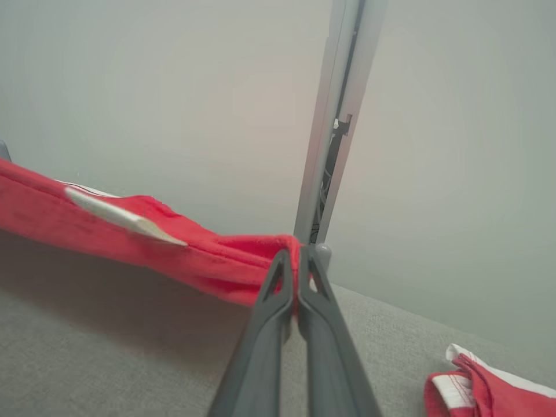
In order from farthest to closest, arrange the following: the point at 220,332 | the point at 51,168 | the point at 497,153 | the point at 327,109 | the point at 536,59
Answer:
the point at 51,168 > the point at 327,109 > the point at 497,153 > the point at 536,59 > the point at 220,332

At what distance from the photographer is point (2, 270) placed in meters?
0.25

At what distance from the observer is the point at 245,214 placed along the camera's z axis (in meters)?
0.63

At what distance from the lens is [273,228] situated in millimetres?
616

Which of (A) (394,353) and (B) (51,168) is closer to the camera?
(A) (394,353)

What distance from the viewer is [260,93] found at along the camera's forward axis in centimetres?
52.2

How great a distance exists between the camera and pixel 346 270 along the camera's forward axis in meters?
0.59

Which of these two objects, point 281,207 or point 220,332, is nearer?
point 220,332

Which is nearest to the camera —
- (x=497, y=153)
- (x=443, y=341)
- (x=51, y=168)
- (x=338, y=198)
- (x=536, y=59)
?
(x=443, y=341)

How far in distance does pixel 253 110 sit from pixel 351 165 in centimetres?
20.3

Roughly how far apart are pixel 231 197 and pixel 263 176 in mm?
94

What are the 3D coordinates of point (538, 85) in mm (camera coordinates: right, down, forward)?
(338, -161, 357)

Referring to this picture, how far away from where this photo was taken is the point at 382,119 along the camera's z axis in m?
0.46

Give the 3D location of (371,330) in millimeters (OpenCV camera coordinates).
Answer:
(85, 112, 250)

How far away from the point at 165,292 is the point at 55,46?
2.405ft

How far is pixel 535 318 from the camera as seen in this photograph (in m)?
0.45

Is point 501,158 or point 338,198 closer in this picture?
point 501,158

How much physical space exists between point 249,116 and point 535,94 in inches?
17.02

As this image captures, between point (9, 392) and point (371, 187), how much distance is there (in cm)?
49.7

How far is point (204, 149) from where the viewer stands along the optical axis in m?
0.61

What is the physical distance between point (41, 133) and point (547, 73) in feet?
3.63

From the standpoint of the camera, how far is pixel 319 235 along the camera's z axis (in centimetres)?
59.2

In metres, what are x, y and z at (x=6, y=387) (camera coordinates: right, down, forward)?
(-0.162, 0.106, 0.162)
